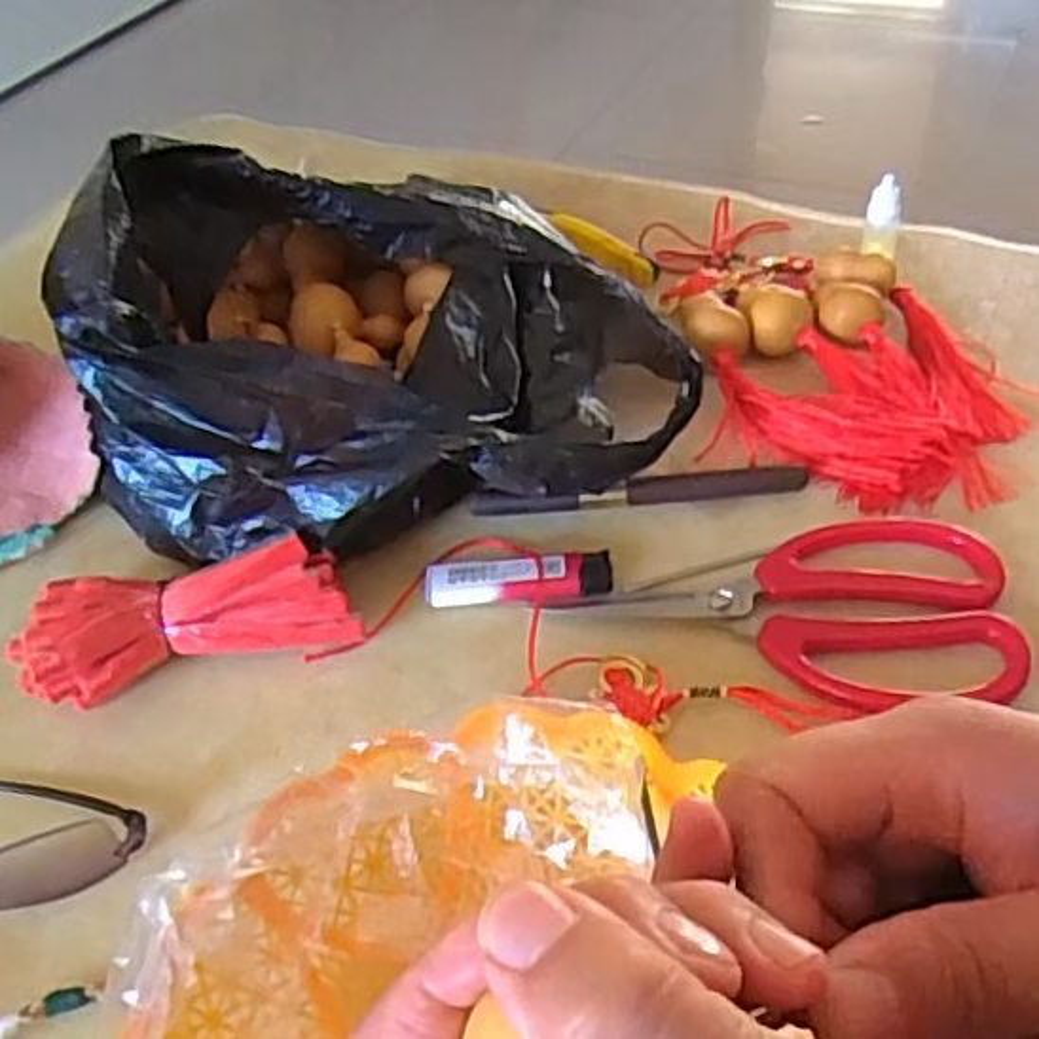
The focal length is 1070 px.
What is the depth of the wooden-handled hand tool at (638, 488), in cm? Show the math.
Opposite edges: (470, 505), (809, 477)
Actual size parallel to the image plane ≈ 15.7 cm
Apparent size = √((809 - 470)² + (505 - 477)²) = 340 px
Depth = focal length · actual size / apparent size = 1070 · 15.7 / 340 = 49.4 cm
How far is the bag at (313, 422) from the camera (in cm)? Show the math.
Opposite edges: (40, 299), (701, 398)
Actual size parallel to the image plane ≈ 31.1 cm
Apparent size = √((701 - 40)² + (398 - 299)²) = 668 px
Depth = focal length · actual size / apparent size = 1070 · 31.1 / 668 = 49.8 cm
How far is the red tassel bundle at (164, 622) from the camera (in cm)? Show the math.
Opposite edges: (11, 660), (339, 581)
Actual size parallel to the image plane ≈ 14.1 cm
Apparent size = √((339 - 11)² + (660 - 581)²) = 337 px
Depth = focal length · actual size / apparent size = 1070 · 14.1 / 337 = 44.8 cm
